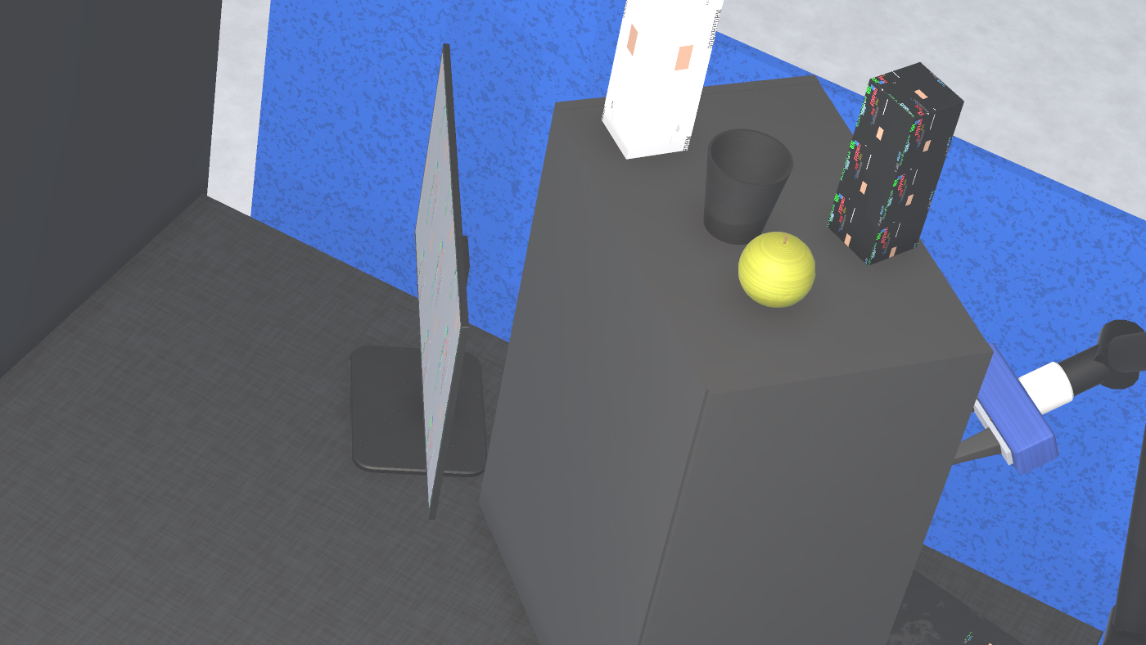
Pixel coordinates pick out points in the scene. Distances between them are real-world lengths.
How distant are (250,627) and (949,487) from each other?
978 mm

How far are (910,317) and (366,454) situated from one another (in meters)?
0.863

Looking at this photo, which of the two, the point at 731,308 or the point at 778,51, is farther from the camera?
the point at 778,51

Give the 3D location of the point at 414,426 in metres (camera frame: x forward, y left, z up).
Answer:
(3.262, 0.200, -0.130)

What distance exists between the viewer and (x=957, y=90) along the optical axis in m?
5.386

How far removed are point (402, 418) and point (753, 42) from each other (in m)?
2.318

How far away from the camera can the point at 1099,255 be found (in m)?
3.100

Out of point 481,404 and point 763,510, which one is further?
point 481,404

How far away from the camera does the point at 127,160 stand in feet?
10.765

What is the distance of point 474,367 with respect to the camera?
335.6 cm

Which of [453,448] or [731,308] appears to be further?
[453,448]

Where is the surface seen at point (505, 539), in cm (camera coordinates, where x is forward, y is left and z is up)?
(311.6, 8.1, -26.1)

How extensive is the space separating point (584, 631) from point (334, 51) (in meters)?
0.997

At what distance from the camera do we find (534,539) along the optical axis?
118.68 inches

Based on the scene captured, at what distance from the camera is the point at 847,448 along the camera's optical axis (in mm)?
2622

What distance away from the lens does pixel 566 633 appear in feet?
9.689

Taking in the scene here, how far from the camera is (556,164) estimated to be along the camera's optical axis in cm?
279.0
